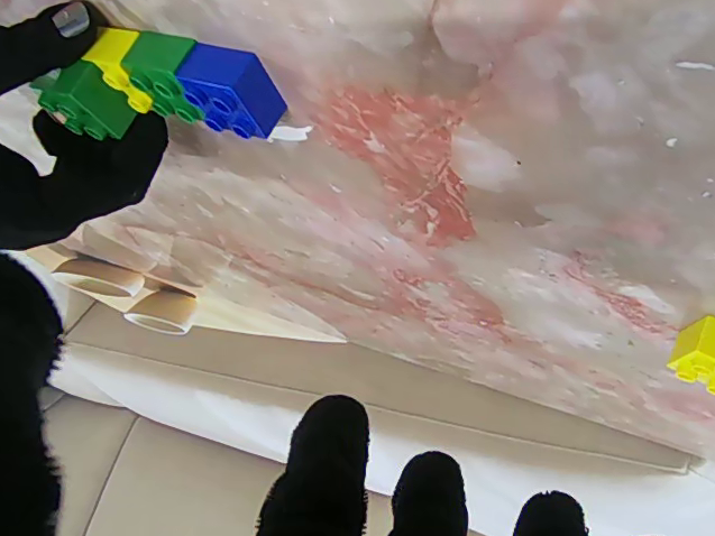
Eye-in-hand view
Q1. How far back from the lens is the point at (669, 387)?
[1] 0.185 m
[2] 0.357 m
A1. [2] 0.357 m

Q2. Between the point at (567, 381) and the point at (607, 378), what's the distance?
[1] 0.044 m
[2] 0.023 m
[3] 0.012 m
[4] 0.083 m
A2. [1] 0.044 m

Q3. Tell me how far into the scene the point at (423, 306) sits, measured from the camera.
[1] 0.427 m
[2] 0.751 m
[3] 2.323 m
[4] 1.321 m
A3. [1] 0.427 m

Q4. What's the camera's distance to the point at (91, 118)?
[1] 0.611 m
[2] 0.310 m
A4. [2] 0.310 m

Q5. How far would I have to move to get from the point at (669, 387) to the point at (91, 118) in a straight line?
[1] 0.591 m
[2] 0.351 m
A5. [2] 0.351 m

Q6. How far off is the point at (432, 168) from whoever took this picture?
[1] 0.267 m
[2] 0.571 m
A6. [1] 0.267 m

